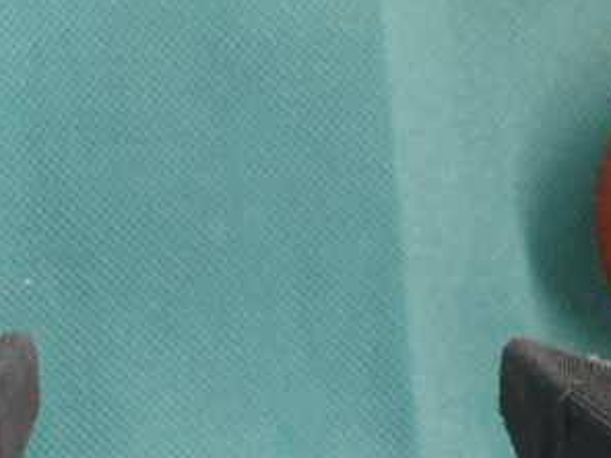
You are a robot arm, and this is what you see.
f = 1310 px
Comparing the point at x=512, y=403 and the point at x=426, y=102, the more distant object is the point at x=426, y=102.
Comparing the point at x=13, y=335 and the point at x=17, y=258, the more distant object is the point at x=17, y=258.
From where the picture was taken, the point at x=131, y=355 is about 9 in away.
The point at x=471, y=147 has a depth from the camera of 10 in.
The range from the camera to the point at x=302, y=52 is 10 in.
